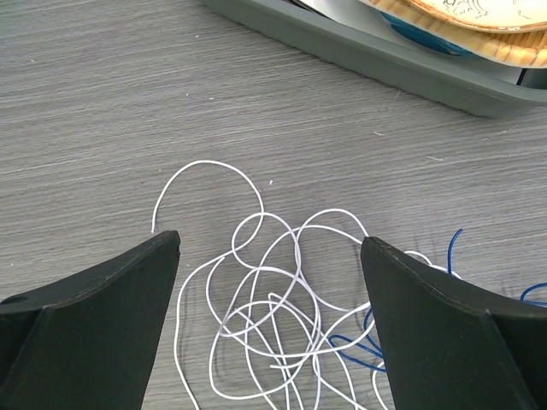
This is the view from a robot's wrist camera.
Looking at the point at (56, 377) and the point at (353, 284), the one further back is the point at (353, 284).
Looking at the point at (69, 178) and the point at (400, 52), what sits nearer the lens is the point at (400, 52).
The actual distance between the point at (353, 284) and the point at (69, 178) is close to 24.7 centimeters.
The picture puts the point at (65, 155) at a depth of 28.4 centimeters.
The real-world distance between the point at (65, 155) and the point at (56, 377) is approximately 26.5 centimeters.
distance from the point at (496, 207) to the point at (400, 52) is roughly 13.8 centimeters
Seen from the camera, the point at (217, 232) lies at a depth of 26.2 centimeters.
